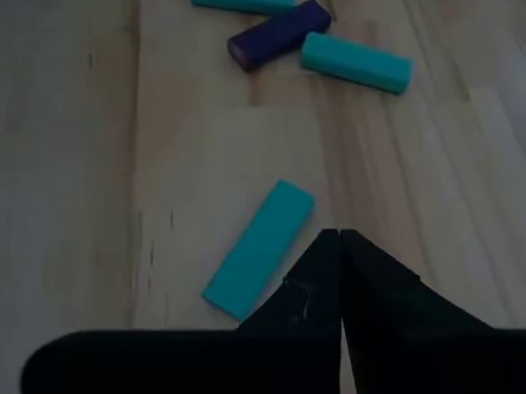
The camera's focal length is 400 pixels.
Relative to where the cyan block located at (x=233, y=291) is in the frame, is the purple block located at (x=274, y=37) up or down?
Up.
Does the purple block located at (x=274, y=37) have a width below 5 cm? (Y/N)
Y.
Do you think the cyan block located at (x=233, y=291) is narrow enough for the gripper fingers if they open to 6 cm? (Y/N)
Y.
